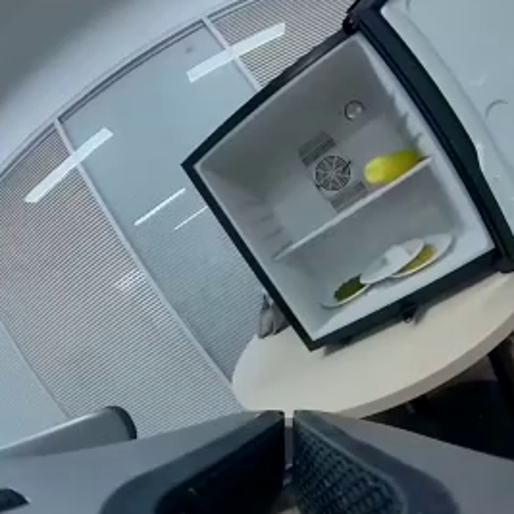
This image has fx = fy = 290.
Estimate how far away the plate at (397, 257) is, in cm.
63.0
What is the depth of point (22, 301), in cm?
149.4
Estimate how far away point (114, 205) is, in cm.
149.2
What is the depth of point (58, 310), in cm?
151.4
